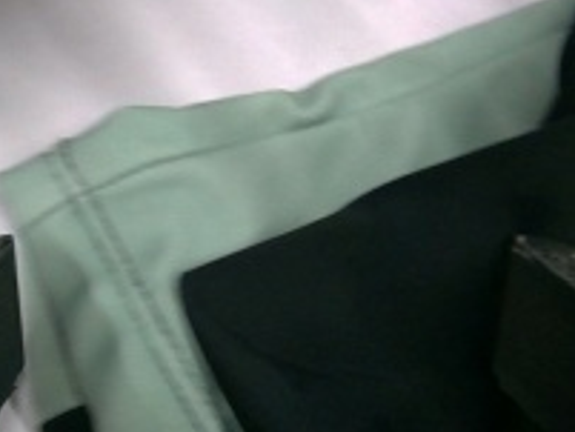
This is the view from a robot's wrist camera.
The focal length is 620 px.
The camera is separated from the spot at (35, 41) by 12.6 centimetres.
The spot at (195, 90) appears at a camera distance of 12.8 centimetres.
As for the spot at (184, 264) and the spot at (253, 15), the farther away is the spot at (253, 15).
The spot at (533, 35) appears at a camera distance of 13.0 centimetres.
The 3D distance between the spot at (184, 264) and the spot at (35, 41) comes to 6.6 centimetres.
